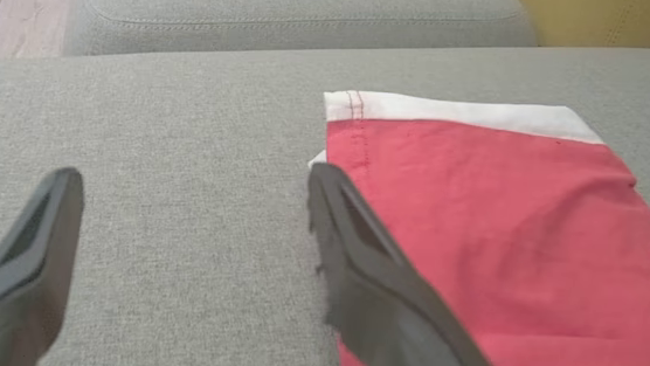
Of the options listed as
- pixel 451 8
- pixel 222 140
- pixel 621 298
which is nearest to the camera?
pixel 621 298

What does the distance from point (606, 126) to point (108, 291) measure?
1.100 ft

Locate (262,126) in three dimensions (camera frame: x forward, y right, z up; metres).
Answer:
(0.360, -0.039, 0.035)

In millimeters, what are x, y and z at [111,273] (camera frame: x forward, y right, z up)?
(252, -97, -42)

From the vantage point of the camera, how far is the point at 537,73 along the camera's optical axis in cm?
48.7

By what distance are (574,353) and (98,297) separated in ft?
0.598

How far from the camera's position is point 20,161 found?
0.301 meters

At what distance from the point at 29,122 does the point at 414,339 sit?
329mm

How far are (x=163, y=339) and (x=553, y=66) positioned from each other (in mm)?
404

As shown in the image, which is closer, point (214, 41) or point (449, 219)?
point (449, 219)

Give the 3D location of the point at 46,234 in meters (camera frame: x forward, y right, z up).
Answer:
(0.081, -0.042, -0.008)

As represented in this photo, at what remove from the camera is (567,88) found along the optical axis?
46.2 cm

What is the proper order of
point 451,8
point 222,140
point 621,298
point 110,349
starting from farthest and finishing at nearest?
point 451,8, point 222,140, point 621,298, point 110,349

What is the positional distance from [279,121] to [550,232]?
17.3 cm

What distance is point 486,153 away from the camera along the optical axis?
0.278 metres

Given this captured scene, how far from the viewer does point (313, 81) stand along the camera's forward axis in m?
0.428

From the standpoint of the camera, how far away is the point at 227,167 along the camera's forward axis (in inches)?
12.66

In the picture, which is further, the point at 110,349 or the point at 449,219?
the point at 449,219

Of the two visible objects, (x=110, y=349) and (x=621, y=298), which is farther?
(x=621, y=298)

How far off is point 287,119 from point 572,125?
0.511ft

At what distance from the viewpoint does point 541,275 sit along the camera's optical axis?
24.5 cm

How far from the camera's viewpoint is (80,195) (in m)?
0.094

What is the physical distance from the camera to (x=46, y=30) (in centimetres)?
123.2
